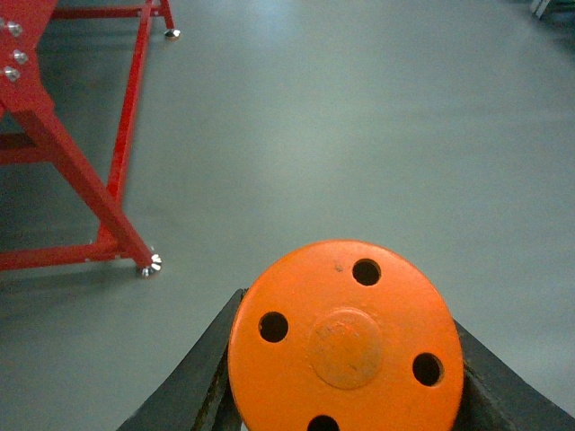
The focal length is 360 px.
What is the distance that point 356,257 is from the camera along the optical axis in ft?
0.243

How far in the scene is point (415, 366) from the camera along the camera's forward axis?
0.070m

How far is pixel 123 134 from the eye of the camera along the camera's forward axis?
49.30 inches

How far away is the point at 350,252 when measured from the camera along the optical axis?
2.93 inches

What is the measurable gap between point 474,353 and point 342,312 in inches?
1.07

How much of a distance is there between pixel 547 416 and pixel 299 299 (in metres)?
0.048

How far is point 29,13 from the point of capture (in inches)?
23.15

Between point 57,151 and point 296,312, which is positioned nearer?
point 296,312

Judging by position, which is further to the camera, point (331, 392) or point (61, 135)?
point (61, 135)

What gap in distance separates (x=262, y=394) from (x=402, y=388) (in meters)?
0.026

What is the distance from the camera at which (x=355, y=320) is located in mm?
70

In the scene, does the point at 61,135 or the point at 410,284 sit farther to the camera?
the point at 61,135

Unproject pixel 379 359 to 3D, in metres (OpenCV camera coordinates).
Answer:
(0.016, 0.026, 0.068)

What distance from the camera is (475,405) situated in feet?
0.221

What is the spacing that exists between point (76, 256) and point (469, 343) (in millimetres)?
1120

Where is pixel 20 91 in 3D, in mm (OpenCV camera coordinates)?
(-412, -200, 543)

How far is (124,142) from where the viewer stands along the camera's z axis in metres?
1.232

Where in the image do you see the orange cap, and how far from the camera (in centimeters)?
(345,341), 6.9 centimeters
